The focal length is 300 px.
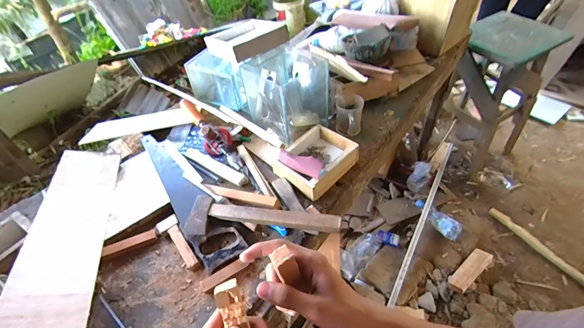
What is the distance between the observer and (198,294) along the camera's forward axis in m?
0.541

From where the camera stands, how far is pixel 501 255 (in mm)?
1321

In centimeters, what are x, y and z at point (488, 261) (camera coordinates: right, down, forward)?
(82.0, 40.9, 124.2)

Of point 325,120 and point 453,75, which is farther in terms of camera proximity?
point 453,75

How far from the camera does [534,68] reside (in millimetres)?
1243

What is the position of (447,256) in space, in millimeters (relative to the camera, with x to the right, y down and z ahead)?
(680, 405, 1302)

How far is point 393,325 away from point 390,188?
1332 millimetres

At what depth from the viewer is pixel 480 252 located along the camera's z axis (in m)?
1.287

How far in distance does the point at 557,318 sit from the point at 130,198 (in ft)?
2.430

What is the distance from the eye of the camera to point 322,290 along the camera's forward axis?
305mm

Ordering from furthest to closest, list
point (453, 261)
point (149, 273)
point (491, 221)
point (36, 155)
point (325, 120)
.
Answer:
point (36, 155), point (491, 221), point (453, 261), point (325, 120), point (149, 273)

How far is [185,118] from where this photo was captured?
2.749 feet

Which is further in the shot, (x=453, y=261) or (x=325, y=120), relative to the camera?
(x=453, y=261)

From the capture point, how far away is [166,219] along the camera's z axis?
2.096 feet

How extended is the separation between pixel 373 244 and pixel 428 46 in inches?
33.81

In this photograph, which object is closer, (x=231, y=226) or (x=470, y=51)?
(x=231, y=226)

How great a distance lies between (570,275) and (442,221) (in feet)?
1.772

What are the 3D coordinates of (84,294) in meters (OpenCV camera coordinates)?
(-0.328, 0.207, 0.470)

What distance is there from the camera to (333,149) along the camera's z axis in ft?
2.472

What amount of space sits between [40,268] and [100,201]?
190 millimetres

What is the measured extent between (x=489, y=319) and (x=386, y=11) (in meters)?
1.192

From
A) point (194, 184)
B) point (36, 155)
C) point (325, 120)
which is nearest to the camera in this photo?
point (194, 184)

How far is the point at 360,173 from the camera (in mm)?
727
